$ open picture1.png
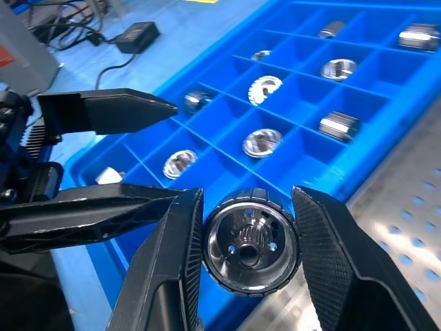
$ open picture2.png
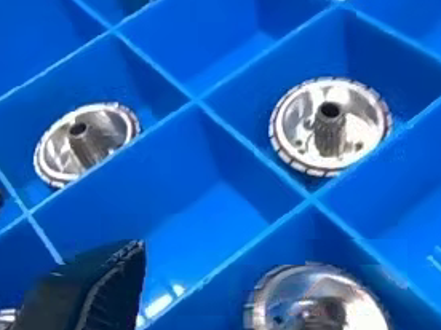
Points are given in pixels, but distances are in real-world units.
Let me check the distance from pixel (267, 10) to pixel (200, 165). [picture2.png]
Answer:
2.8 inches
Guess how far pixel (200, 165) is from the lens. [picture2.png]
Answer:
7.6 inches
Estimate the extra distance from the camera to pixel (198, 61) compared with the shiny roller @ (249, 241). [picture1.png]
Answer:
8.2 inches
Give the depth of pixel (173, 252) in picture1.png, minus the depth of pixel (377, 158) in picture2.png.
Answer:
-3.7 inches
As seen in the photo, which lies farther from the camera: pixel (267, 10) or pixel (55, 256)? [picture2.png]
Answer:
Pixel (267, 10)
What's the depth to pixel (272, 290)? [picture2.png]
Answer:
5.7 inches
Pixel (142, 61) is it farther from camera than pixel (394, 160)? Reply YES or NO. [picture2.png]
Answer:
YES
